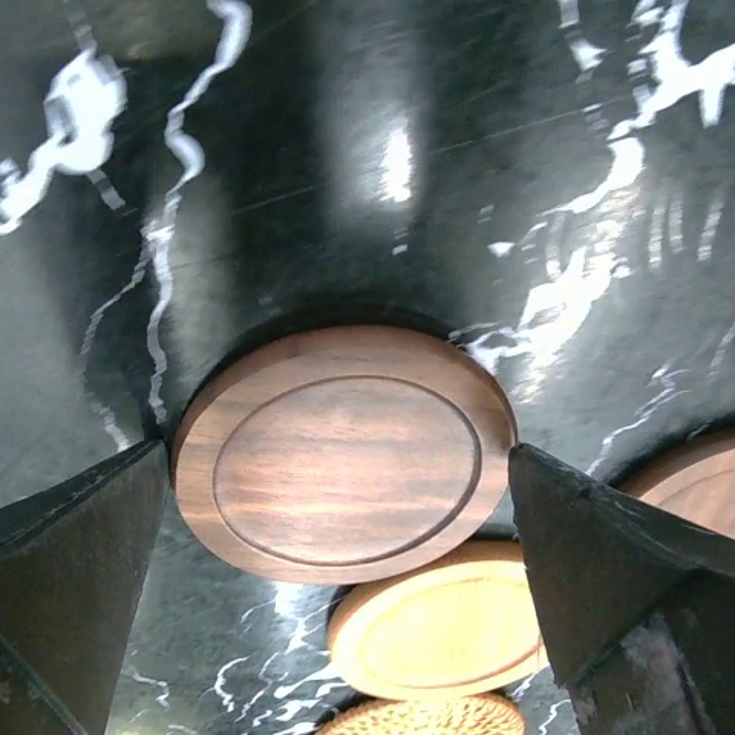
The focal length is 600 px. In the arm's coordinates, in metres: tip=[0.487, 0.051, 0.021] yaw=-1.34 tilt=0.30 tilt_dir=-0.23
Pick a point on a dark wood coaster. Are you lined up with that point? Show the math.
Dark wood coaster: at (342, 458)
Going straight down, the gripper lands at: (334, 450)
Error right in the picture ≈ 0.001 m
Error up in the picture ≈ -0.002 m
Picture right, in the arm's axes = (cos(yaw), sin(yaw)) = (cos(-1.34), sin(-1.34)) = (0.229, -0.973)
Picture up, in the arm's axes = (-sin(yaw), cos(yaw)) = (0.973, 0.229)
Move = error right × picture right + error up × picture up = 0.001 × (0.229, -0.973) + (-0.002) × (0.973, 0.229) = (-0.002, -0.001) m
Goal = tip + move = (0.487, 0.051) + (-0.002, -0.001) = (0.485, 0.050) m
Distance to move = √((-0.002)² + (-0.001)²) = 0.002 m
Lined up (within 0.02 m)? 0.002 < 0.02, so yes
